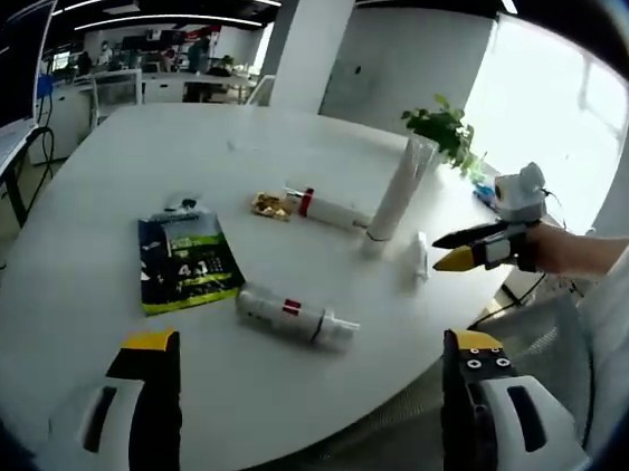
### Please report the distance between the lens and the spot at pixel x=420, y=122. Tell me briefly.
Close to 3.0 feet.

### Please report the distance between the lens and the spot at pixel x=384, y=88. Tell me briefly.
Close to 8.6 feet.

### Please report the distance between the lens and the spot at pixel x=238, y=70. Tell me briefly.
Close to 13.9 feet.

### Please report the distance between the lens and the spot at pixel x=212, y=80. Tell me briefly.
Close to 6.1 feet.

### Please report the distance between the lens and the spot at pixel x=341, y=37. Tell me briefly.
Close to 7.4 feet.

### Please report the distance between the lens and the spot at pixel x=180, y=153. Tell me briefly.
Close to 1.5 feet.

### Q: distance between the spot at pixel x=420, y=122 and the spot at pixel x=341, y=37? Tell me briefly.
Approximately 7.9 feet.

